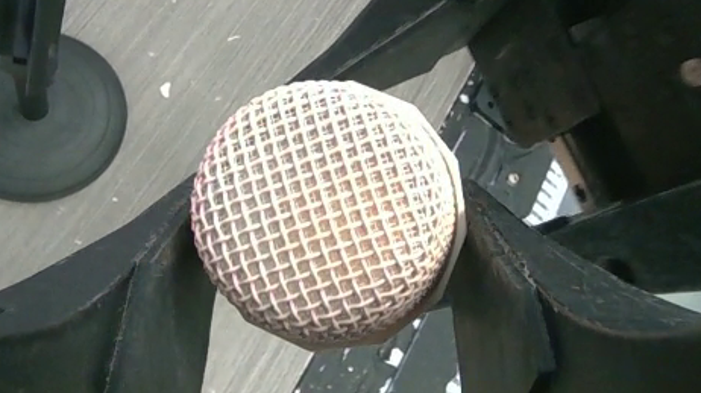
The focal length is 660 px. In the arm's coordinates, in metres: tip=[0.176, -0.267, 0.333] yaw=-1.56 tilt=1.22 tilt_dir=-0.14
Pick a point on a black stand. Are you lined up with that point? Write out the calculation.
Black stand: pixel (31, 123)
Going straight down, the gripper lands at: (330, 184)
Offset right in the image ~ -0.085 m
Offset up in the image ~ 0.085 m
Image right, in the arm's axes = (cos(yaw), sin(yaw)) = (cos(-1.56), sin(-1.56)) = (0.011, -1.000)
Image up, in the arm's axes = (-sin(yaw), cos(yaw)) = (1.000, 0.011)
Move = offset right * image right + offset up * image up = -0.085 * (0.011, -1.000) + 0.085 * (1.000, 0.011) = (0.084, 0.086) m
New position = tip + move = (0.176, -0.267) + (0.084, 0.086) = (0.260, -0.181) m
Length of the move = sqrt(0.084**2 + 0.086**2) = 0.120 m
Lined up (within 0.02 m)? 0.120 >= 0.02, so no
